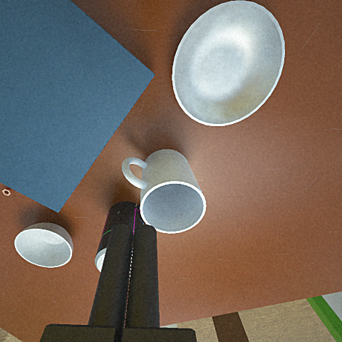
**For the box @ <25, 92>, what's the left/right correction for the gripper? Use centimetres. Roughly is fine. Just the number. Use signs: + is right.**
-14

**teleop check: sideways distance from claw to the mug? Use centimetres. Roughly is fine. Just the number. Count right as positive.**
+4

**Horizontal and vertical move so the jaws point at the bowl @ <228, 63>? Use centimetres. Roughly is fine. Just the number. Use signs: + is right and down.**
[+11, -10]

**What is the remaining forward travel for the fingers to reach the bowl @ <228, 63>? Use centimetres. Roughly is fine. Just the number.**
20

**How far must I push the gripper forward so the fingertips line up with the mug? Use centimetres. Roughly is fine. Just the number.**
17

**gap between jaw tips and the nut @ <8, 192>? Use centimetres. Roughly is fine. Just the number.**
33

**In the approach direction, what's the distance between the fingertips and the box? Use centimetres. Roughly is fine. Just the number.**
15

